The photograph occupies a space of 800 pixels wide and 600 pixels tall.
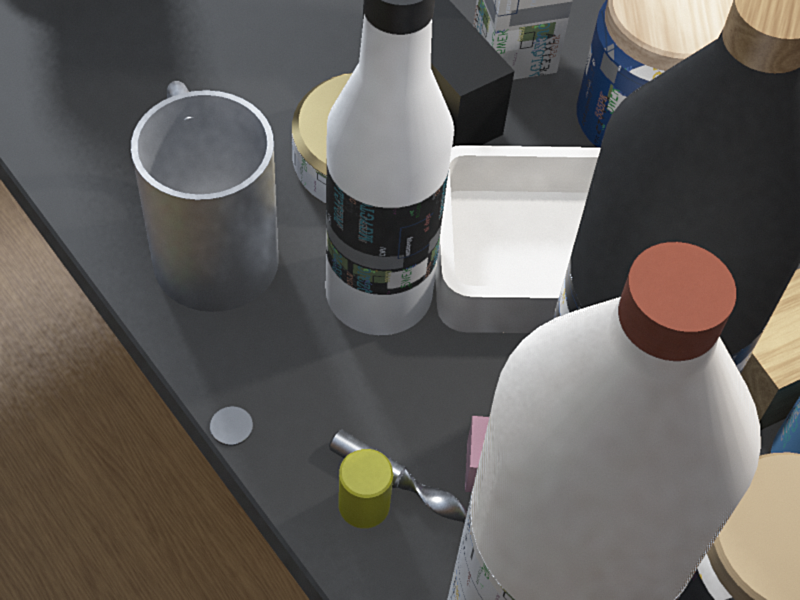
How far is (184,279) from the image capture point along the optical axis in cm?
69.5

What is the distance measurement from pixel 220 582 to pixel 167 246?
0.968 metres

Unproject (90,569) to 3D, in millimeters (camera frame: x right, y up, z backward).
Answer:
(-371, -323, -1567)

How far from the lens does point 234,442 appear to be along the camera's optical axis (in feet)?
2.206

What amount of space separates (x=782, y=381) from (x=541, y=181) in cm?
19.0

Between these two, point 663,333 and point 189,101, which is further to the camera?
point 189,101

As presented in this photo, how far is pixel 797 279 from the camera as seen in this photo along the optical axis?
68.9cm

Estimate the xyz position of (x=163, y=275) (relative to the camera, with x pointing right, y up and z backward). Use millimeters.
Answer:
(-128, 13, -707)

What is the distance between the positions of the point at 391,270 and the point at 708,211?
232mm

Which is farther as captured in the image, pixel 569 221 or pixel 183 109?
pixel 569 221

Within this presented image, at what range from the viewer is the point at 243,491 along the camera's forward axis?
0.662 meters

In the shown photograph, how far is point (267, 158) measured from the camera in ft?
2.131

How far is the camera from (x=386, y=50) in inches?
21.79

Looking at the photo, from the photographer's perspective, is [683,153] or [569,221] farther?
[569,221]

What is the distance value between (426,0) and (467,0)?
33.7 cm

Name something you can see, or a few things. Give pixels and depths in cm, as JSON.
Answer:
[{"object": "cylinder", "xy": [365, 488], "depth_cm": 62.2}]

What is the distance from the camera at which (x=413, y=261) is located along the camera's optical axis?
0.663 m

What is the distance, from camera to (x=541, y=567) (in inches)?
17.34
